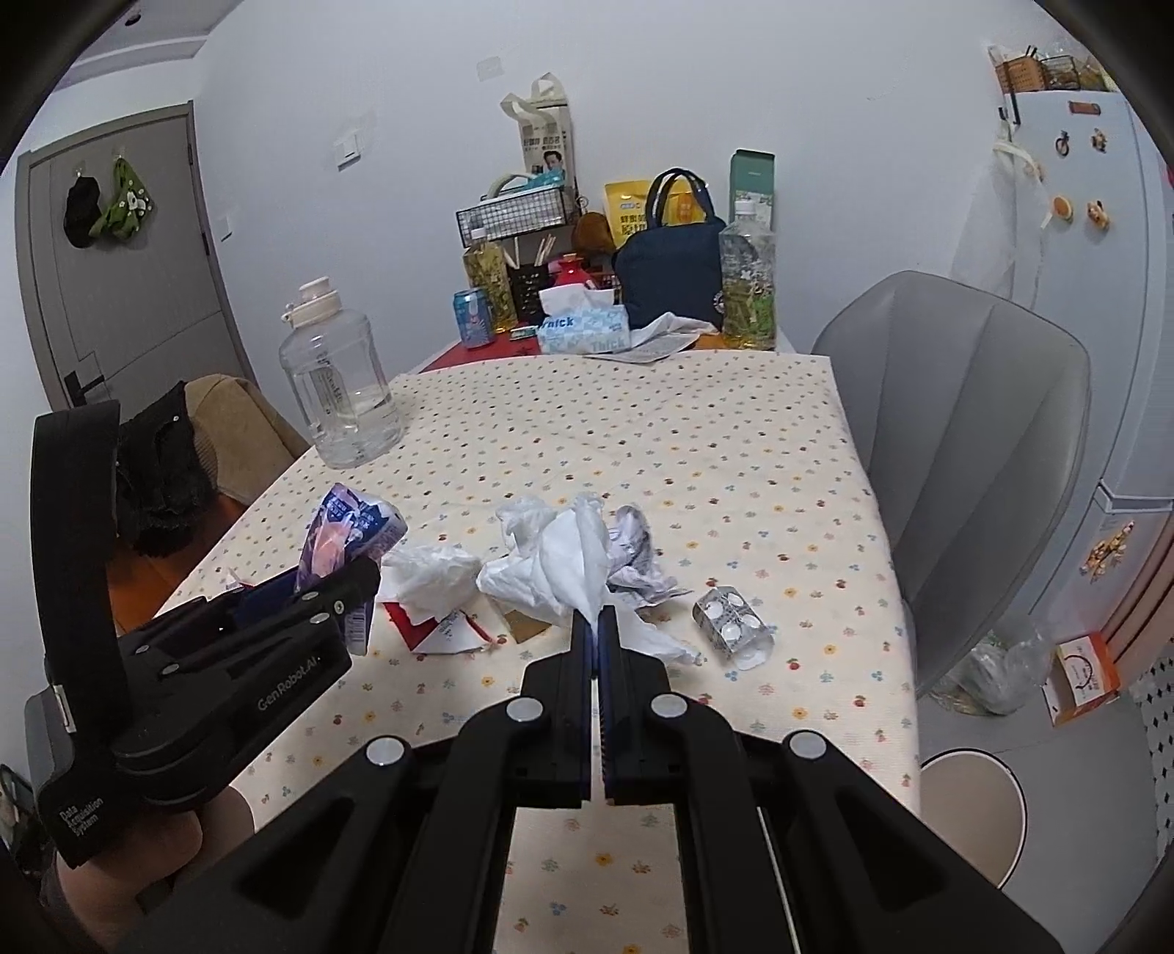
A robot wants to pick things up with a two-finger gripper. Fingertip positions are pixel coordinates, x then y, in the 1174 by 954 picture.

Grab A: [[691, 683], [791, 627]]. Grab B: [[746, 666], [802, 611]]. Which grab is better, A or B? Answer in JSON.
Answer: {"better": "A", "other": "finger_hits_object"}

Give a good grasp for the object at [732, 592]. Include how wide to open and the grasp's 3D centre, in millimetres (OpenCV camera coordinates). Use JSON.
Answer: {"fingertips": [[679, 639], [775, 627]], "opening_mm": 58, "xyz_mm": [82, 75, 246]}

